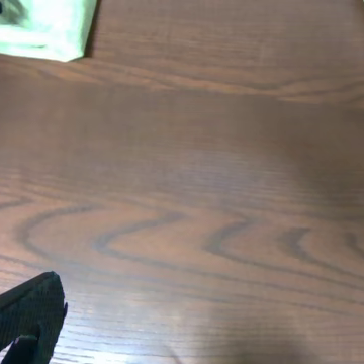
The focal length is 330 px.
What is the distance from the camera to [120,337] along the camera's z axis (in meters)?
0.382

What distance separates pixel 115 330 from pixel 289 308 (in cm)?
20.2

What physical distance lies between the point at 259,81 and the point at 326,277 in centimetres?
28.2

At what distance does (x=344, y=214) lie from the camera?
0.398m

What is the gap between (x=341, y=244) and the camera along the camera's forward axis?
1.271ft

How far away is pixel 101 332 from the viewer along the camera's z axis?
38.6 centimetres

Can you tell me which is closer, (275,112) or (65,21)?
(275,112)

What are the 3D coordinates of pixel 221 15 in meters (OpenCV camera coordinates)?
(0.062, -0.260, 0.506)

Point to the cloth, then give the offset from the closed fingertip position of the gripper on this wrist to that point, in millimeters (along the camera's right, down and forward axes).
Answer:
(35, 28), offset (-223, -258, 407)

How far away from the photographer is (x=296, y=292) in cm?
37.7

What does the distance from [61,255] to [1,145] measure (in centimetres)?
17.6

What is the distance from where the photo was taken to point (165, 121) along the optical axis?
0.457 meters

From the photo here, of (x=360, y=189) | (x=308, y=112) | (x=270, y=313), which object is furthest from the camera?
(x=308, y=112)

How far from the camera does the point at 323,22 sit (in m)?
0.488

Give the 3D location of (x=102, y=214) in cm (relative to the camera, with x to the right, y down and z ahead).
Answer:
(-9.8, 4.1, 42.6)

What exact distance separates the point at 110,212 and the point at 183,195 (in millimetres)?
94

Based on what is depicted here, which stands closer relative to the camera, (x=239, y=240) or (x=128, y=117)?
(x=239, y=240)

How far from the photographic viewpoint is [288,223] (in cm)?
40.1
